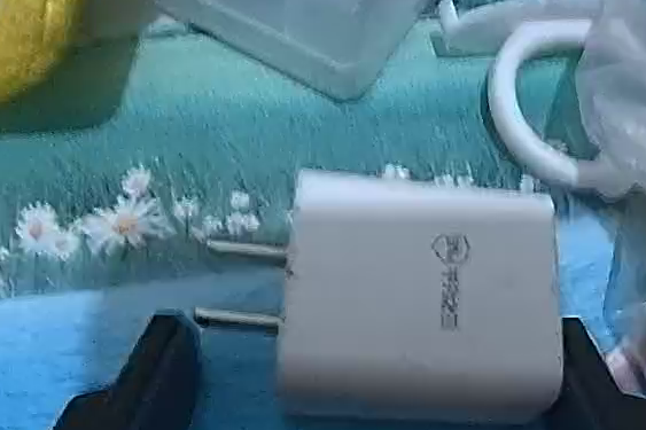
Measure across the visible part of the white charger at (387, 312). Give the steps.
Physical span ≈ 3.9 cm
Edge pixels: (382, 418), (394, 180)
Span in the image = √((394 − 382)² + (418 − 180)²) = 238 px
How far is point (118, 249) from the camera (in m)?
0.135
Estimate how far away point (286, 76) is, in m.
0.162
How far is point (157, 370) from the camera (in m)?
0.097
